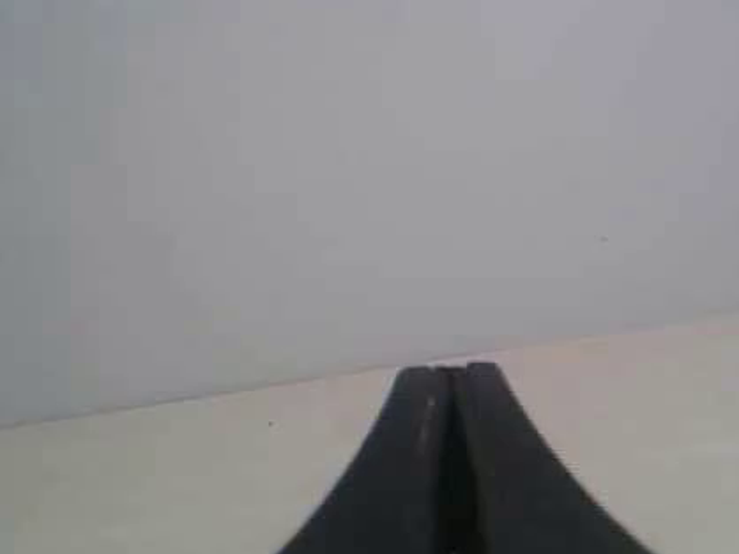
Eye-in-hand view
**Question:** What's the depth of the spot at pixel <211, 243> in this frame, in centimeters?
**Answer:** 69.4 centimeters

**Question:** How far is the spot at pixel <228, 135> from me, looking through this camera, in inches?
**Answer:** 25.9 inches

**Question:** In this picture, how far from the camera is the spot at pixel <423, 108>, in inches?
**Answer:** 25.2 inches

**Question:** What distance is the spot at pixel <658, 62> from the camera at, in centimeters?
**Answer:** 61.3 centimeters

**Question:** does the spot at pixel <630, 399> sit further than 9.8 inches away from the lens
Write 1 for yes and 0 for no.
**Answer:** 1

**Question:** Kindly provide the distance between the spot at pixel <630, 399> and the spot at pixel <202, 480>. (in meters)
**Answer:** 0.293 meters

